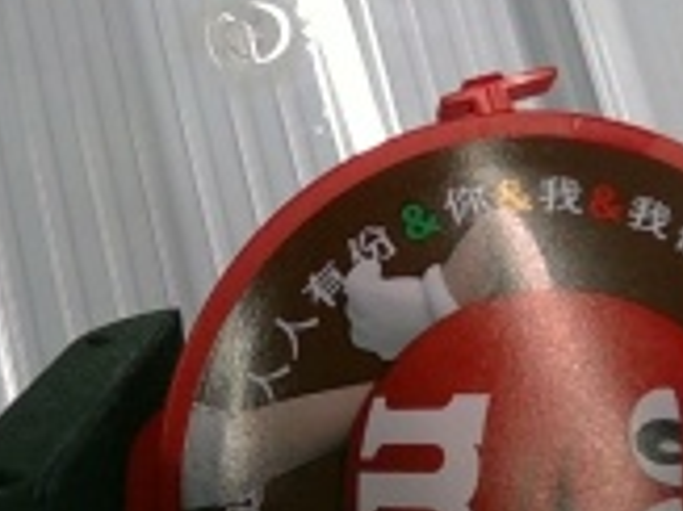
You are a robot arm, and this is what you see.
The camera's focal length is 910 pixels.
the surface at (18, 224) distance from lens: 187mm
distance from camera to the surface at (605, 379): 73mm
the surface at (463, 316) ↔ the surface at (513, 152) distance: 14mm
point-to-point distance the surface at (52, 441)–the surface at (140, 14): 143mm
